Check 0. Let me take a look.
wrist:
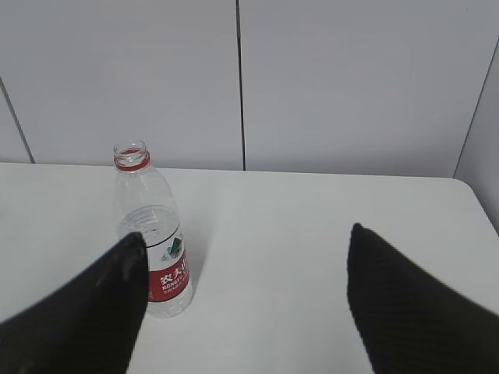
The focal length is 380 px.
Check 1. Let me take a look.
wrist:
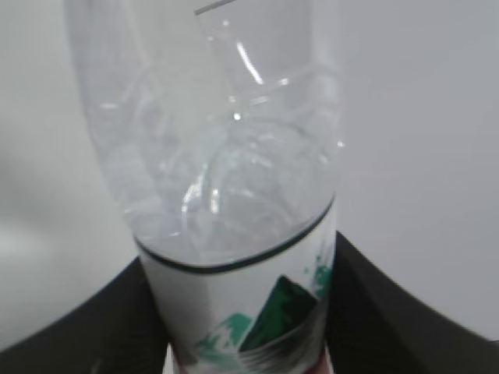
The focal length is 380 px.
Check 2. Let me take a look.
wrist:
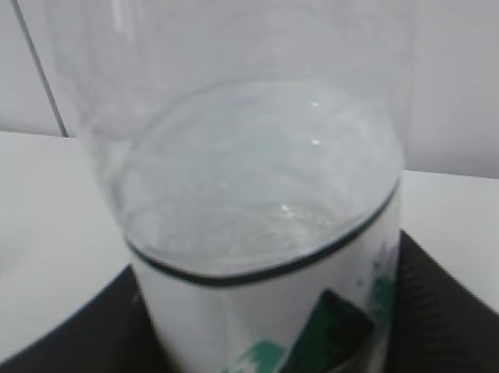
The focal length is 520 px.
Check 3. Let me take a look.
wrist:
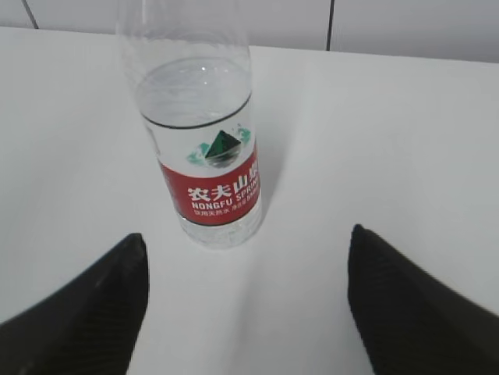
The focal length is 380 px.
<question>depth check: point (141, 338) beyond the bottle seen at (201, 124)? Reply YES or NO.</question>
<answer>YES</answer>
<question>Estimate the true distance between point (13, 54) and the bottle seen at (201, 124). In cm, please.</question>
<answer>44.9 cm</answer>
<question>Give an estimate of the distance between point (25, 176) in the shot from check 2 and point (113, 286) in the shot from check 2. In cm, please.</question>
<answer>42.2 cm</answer>
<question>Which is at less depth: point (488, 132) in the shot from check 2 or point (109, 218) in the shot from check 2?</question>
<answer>point (488, 132) in the shot from check 2</answer>
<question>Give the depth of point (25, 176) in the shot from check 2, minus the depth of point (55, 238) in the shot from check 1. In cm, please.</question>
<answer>26.5 cm</answer>
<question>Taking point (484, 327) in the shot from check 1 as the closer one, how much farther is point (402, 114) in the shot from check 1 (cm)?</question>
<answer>5.1 cm</answer>
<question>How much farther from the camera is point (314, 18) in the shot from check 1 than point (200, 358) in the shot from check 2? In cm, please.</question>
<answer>23.9 cm</answer>
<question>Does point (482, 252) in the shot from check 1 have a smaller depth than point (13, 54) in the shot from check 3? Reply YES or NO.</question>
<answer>YES</answer>
